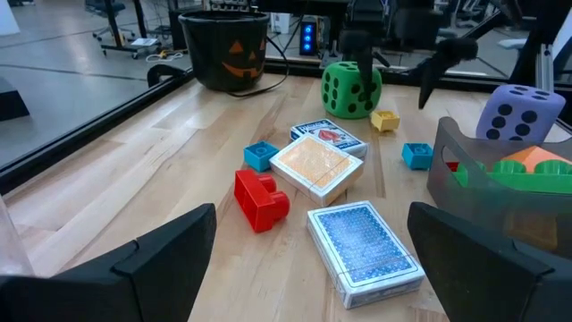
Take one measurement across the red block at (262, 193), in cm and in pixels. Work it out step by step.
Physical size ≈ 4.3 cm
Opposite edges: (240, 207), (276, 186)
Size in pixels = √((276 - 240)² + (207 - 186)²) = 42 px
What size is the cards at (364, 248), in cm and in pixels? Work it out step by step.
Physical size ≈ 9.0 cm
Opposite edges: (343, 205), (388, 297)
Size in pixels = √((388 - 343)² + (297 - 205)²) = 102 px
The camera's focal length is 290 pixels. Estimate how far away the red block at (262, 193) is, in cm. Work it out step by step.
Depth = focal length · physical size / size in pixels = 290 · 4.3 / 42 = 29.7 cm
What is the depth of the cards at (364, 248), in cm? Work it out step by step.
Depth = focal length · physical size / size in pixels = 290 · 9.0 / 102 = 25.6 cm
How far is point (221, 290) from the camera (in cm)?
22.7
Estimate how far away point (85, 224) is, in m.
0.280
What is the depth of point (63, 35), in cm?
469.1
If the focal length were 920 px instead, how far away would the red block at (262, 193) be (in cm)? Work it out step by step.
Depth = focal length · physical size / size in pixels = 920 · 4.3 / 42 = 94.2 cm
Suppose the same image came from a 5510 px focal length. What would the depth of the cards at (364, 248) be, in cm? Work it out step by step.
Depth = focal length · physical size / size in pixels = 5510 · 9.0 / 102 = 486.2 cm
